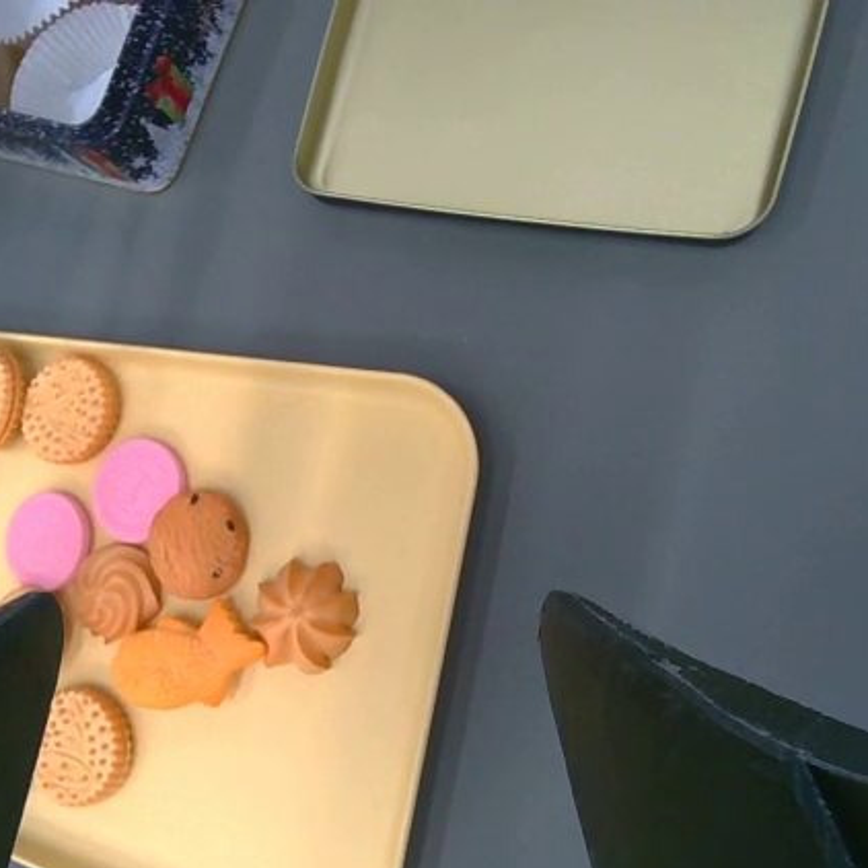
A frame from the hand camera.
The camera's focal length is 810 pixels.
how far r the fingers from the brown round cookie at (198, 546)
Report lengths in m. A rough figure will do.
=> Roughly 0.18 m
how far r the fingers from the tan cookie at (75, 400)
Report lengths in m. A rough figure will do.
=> Roughly 0.23 m
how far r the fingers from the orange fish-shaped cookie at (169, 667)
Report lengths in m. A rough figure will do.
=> Roughly 0.18 m
